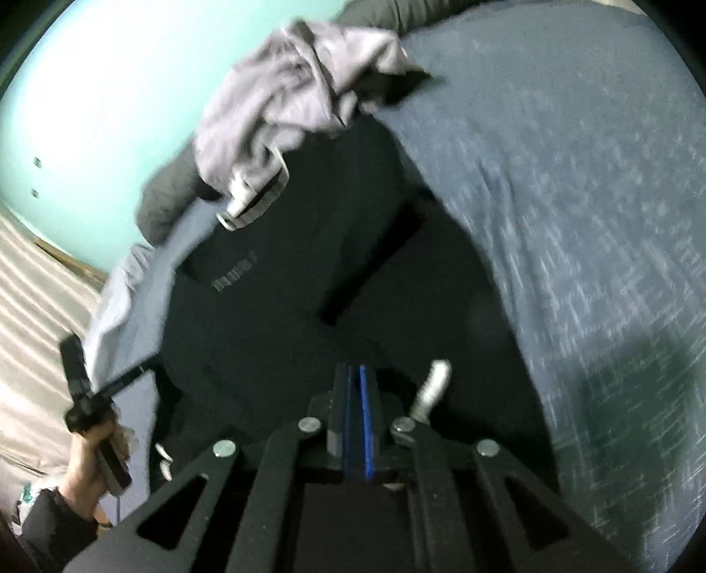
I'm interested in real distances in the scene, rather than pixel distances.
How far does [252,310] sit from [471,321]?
18.2 centimetres

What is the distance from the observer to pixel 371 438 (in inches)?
2.91

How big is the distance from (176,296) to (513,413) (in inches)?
17.92

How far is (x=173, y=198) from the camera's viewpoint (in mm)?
795

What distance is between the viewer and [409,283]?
155 millimetres

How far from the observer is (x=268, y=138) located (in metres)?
0.364

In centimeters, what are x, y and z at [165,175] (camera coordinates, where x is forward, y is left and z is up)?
(77.7, 71.3, 48.5)

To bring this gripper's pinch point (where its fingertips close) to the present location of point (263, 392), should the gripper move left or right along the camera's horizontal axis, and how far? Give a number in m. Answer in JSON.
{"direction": "left", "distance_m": 0.065}

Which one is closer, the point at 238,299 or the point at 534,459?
the point at 534,459

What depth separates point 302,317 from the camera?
0.191 m

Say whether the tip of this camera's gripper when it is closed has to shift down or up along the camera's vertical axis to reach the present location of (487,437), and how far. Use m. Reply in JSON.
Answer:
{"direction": "down", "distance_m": 0.021}

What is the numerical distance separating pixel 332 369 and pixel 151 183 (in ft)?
3.770

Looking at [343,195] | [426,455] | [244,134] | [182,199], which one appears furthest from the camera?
[182,199]

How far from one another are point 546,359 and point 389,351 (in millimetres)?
82

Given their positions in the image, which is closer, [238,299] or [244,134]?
[238,299]

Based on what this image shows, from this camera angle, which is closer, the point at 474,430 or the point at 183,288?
the point at 474,430

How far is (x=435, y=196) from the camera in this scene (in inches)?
6.89

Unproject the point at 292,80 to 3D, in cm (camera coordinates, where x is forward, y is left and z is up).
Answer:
(31.3, 9.2, 34.9)

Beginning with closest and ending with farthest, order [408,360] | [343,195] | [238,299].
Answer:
[408,360] < [343,195] < [238,299]

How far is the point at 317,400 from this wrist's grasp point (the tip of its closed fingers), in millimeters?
34

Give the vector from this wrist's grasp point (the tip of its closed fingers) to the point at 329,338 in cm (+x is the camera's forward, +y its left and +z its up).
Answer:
(4.3, 1.4, 1.3)

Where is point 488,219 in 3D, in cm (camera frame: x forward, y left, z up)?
(14.6, -8.5, 5.1)

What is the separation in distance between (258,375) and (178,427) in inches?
7.01

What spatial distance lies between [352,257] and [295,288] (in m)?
0.056

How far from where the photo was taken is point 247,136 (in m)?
0.364

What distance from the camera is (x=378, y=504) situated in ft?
0.333

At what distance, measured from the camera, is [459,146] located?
0.606 ft
